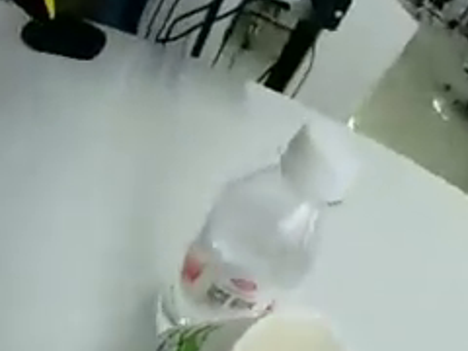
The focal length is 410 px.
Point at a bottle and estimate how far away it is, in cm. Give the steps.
Position in the image: (254, 250)
Opposite edges: (214, 207), (310, 264)
Size in the image = sqrt((310 - 214)^2 + (264 - 207)^2) = 112 px
Physical size ≈ 5.4 cm
Distance from the camera = focal length * physical size / size in the image = 410 * 5.4 / 112 = 19.8 cm
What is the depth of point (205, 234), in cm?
20.8
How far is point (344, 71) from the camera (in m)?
1.827
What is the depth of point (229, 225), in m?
0.191
